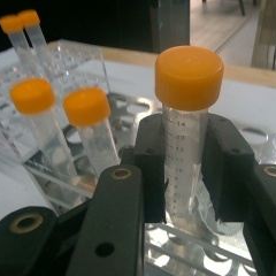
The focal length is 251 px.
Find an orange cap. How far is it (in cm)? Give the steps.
Location: (186, 80)
Opposite edges: (155, 78), (222, 78)
Size in the image = 222 - 155 = 67 px
Real size: about 1.8 cm
Depth = focal length * real size / size in the image = 251 * 1.8 / 67 = 6.7 cm
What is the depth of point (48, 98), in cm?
13.4
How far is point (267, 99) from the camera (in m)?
0.338
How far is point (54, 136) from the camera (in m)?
0.151
